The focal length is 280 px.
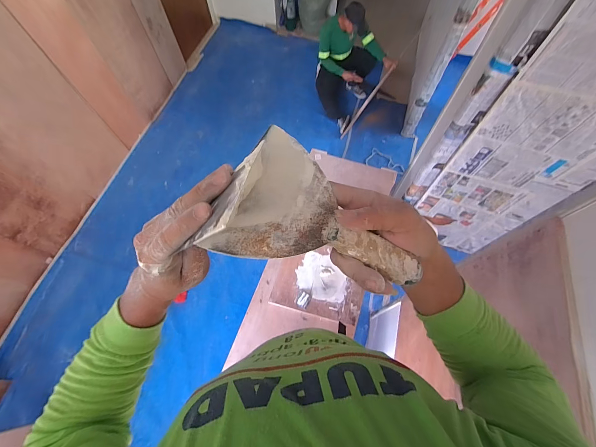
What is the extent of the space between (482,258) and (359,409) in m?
0.775

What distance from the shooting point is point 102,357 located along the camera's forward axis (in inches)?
12.51

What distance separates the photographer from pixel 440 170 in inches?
70.18

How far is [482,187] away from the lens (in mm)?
1763

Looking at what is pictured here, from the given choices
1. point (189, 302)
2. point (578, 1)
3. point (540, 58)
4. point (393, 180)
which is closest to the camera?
point (578, 1)

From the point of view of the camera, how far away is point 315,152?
6.861ft

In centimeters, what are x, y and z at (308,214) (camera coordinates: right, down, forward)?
(0.9, -0.9, 25.9)

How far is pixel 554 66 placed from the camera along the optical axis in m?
1.069

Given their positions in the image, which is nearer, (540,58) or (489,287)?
(489,287)

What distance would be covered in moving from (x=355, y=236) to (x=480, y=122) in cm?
152.8

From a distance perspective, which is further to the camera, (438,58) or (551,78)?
(438,58)

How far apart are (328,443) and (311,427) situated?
18 millimetres

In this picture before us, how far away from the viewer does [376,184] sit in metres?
2.064

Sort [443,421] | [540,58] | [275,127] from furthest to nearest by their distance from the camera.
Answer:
[540,58], [275,127], [443,421]

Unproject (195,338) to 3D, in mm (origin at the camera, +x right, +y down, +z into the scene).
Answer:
(-836, 930, 2236)

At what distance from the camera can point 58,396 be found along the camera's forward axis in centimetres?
31.9

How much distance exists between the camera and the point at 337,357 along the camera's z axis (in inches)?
12.15

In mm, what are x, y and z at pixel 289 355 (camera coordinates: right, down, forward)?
(-11, 168, 352)

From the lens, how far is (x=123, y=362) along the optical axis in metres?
0.324

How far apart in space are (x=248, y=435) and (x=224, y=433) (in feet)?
0.068

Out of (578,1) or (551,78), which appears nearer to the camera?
(578,1)

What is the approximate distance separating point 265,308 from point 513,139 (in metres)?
1.588

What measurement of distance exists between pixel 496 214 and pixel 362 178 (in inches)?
37.80
